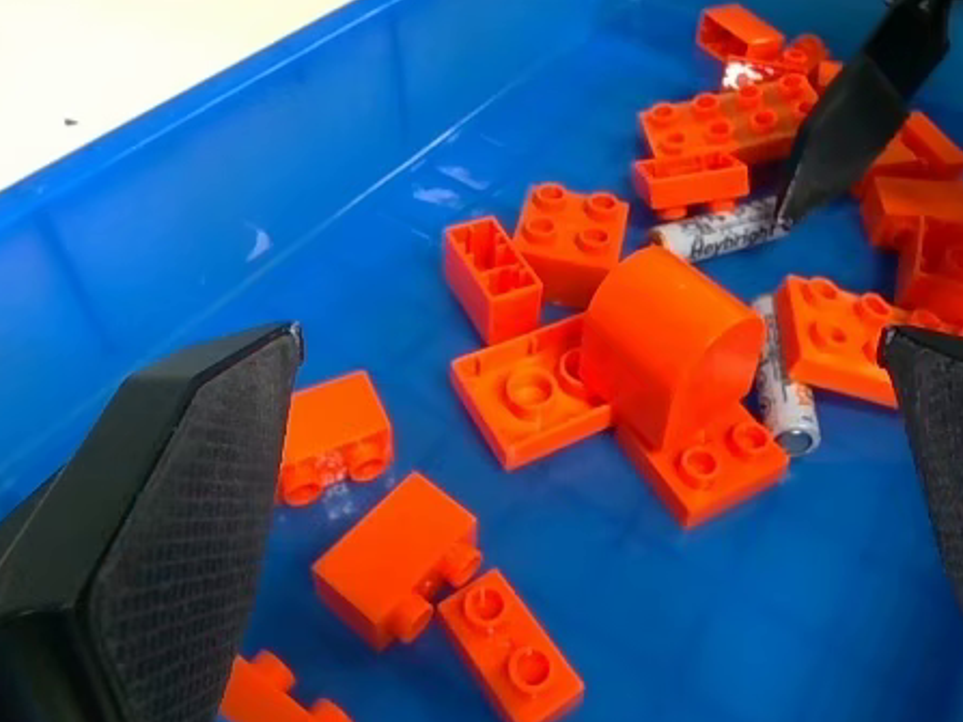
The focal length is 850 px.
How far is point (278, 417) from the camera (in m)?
0.093
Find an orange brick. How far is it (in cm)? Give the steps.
Pixel: (531, 684)
Edge pixels: (463, 590), (557, 721)
Span in pixels = √((557 - 463)² + (721 - 590)²) = 161 px
True span ≈ 3.0 cm
Distance from the camera = focal length × true span / span in pixels = 850 × 3.0 / 161 = 15.8 cm
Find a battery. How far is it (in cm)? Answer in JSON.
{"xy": [785, 401], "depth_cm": 21.0}
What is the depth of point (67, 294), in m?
0.194
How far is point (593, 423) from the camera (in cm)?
20.6
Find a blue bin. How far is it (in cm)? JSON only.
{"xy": [291, 188], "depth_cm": 24.3}
